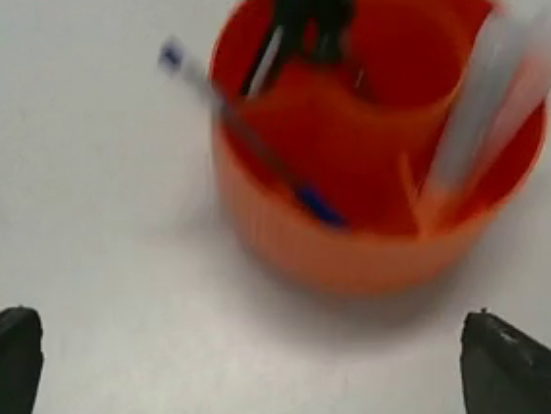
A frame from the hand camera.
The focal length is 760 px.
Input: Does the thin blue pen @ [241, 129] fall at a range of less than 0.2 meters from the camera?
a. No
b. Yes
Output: a
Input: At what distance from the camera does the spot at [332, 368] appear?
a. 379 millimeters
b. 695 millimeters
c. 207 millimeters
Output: a
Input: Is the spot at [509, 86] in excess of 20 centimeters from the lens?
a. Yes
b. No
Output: a
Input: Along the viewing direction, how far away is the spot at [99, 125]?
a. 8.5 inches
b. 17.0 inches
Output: b
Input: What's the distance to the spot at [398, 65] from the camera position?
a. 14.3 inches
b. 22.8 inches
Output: a
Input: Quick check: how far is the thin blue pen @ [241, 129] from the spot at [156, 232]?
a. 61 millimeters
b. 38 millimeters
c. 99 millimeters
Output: c
